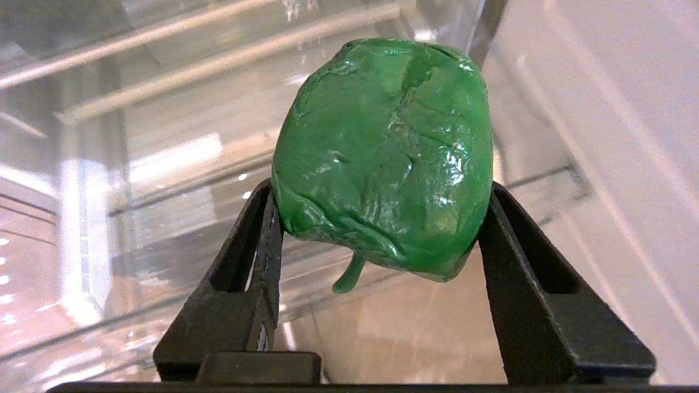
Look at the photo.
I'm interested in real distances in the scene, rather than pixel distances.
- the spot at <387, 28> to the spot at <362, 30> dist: 32 mm.
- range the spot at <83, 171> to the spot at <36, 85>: 112 mm.
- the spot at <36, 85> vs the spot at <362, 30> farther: The spot at <362, 30>.
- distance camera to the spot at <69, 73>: 314 mm.
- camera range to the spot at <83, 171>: 396 mm.
